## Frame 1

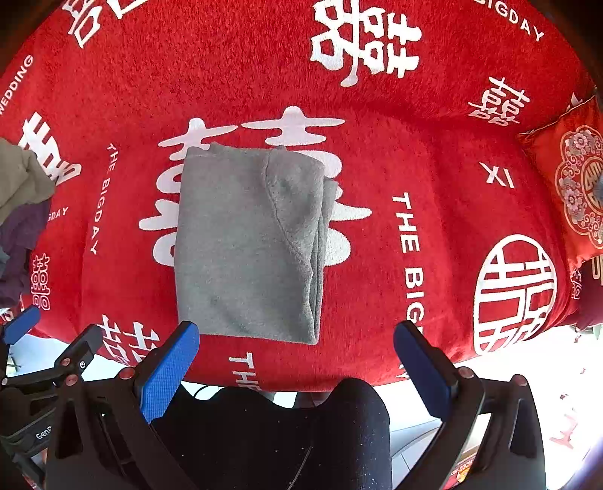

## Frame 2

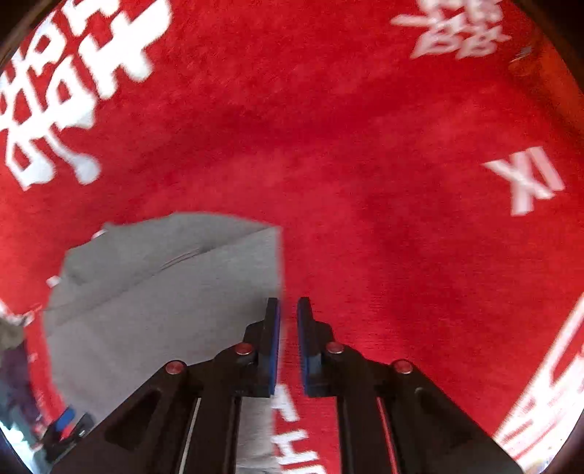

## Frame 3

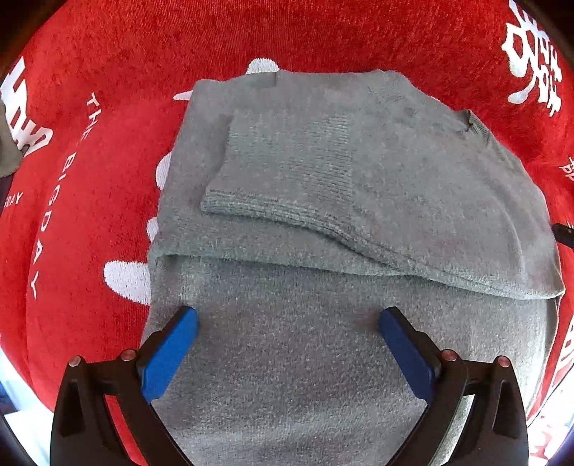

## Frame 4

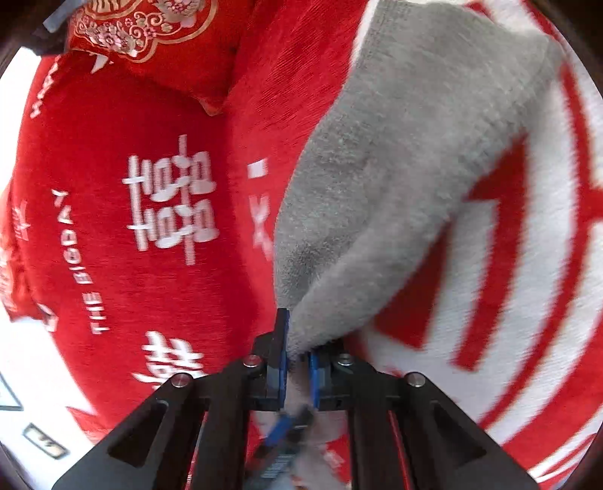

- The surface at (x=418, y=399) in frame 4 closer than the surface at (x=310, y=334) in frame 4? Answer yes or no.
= yes
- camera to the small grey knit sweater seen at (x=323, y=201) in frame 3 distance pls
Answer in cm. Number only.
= 11.0
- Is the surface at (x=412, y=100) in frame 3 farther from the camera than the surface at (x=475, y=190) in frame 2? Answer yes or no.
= yes
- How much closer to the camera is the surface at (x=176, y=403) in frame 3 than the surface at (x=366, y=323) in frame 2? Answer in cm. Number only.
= 4.1
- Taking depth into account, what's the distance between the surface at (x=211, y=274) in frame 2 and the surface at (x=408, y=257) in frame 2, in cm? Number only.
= 13.5
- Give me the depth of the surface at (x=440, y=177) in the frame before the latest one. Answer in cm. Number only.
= 13.0
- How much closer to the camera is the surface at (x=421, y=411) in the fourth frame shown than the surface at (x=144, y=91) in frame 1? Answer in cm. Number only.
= 22.3
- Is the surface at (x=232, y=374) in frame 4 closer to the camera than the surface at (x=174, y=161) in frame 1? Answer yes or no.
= yes
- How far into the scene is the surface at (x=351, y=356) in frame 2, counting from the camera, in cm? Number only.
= 7.5
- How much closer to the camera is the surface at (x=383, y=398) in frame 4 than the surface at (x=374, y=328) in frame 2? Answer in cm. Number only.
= 6.6
